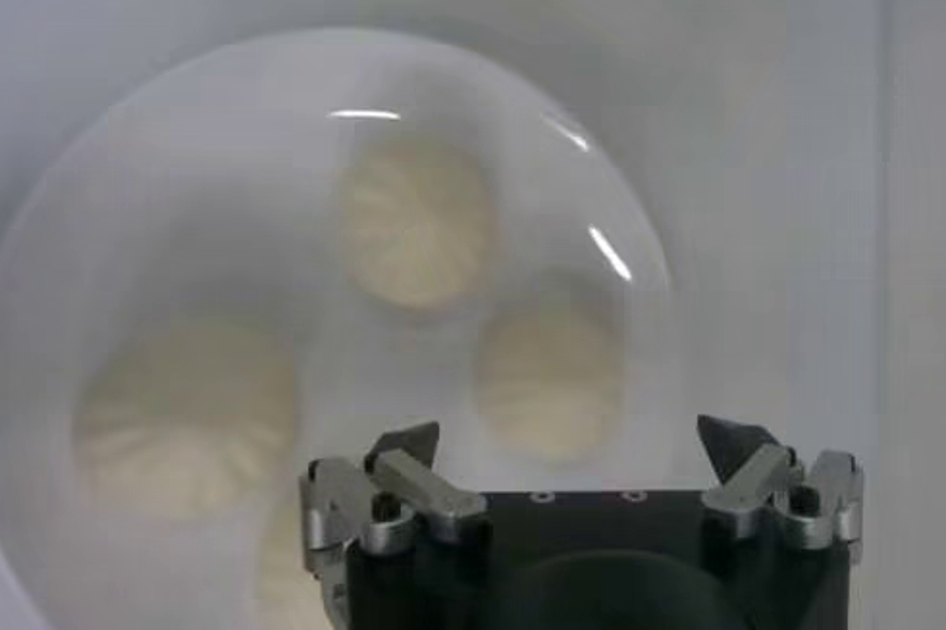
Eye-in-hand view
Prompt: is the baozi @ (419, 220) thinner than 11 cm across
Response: yep

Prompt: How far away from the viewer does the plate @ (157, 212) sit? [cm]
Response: 26.8 cm

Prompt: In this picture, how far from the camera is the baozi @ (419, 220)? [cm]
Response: 31.6 cm

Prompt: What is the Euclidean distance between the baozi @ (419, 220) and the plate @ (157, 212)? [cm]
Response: 11.3 cm

